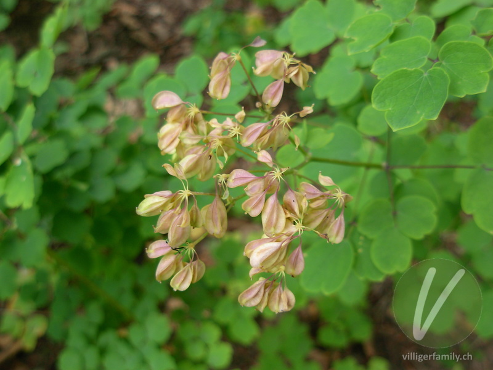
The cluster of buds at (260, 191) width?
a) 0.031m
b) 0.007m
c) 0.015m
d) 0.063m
d)
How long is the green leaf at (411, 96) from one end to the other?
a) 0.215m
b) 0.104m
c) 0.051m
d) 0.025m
d)
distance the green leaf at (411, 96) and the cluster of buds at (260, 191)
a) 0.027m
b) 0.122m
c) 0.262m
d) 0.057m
d)
